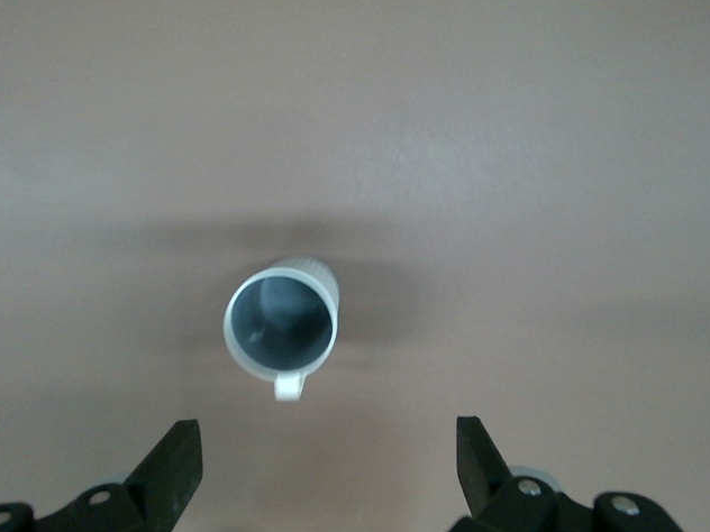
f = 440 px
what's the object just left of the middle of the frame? a white mug
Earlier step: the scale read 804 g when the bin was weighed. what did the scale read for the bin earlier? The scale read 804 g for the bin.
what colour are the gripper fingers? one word black
Judging from the image, how far is the point at <181, 20> from the cup seen at <282, 320>? A rough figure will do. Tell me briefly. ~28 cm
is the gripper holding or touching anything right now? nothing, it's open and empty
